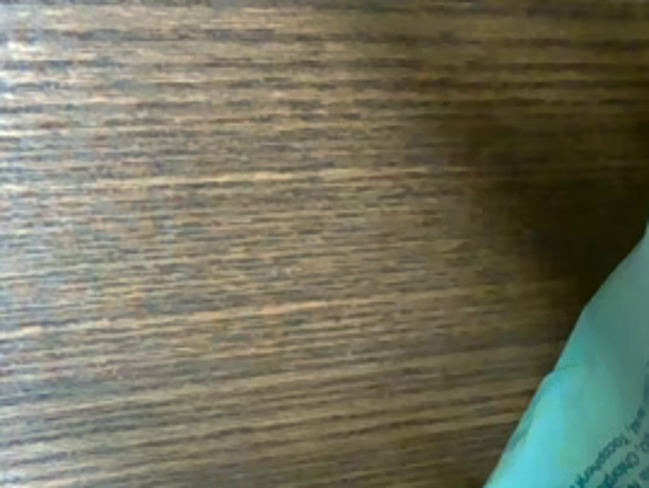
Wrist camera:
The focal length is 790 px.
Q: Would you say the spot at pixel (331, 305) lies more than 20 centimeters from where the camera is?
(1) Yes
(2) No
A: 2
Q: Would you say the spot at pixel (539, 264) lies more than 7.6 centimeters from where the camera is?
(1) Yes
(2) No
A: 1
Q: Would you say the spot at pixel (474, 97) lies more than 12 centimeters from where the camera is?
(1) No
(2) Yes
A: 1
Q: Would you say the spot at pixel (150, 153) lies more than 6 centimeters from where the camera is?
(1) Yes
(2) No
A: 1
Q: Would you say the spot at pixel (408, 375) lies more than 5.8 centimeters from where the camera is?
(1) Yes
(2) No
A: 1
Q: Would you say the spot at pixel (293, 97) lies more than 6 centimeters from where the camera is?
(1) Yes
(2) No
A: 1
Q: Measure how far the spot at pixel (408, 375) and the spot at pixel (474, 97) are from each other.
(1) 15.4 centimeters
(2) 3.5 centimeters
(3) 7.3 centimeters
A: 2
